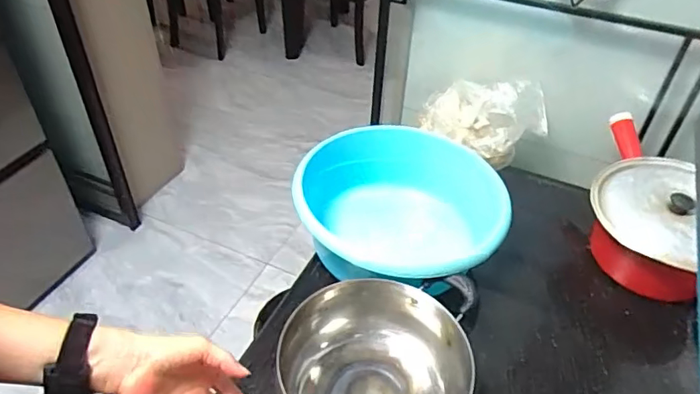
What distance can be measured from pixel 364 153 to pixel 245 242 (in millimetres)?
1089

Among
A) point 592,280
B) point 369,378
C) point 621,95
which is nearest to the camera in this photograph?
point 369,378

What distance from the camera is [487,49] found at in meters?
0.99

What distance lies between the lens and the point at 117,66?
1.83m

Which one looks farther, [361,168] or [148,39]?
[148,39]

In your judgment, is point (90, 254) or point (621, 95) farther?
point (90, 254)

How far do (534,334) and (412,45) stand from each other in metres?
0.61

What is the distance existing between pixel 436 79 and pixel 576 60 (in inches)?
10.80

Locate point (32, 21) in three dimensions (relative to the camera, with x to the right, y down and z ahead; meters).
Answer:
(-0.833, -0.460, 1.355)

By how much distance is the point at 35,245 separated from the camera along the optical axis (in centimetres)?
166.3

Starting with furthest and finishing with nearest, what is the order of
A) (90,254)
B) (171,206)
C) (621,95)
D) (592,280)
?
(171,206) → (90,254) → (621,95) → (592,280)

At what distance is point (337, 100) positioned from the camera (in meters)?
2.74

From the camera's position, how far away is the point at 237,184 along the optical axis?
2.07 metres

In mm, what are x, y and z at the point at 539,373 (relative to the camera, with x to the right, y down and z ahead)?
(250, 233, 681)

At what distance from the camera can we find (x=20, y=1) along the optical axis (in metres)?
1.33

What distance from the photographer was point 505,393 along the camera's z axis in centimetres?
66.4

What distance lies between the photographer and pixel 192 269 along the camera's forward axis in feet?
5.83

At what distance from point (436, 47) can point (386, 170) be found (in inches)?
12.35

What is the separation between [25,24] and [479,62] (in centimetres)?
117.5

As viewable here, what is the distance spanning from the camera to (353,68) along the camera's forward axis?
2.71 meters

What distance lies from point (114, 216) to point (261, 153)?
62.4cm

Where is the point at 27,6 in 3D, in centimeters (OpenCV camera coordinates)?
(-83.2, -49.2, 133.2)

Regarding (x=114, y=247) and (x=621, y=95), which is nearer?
(x=621, y=95)
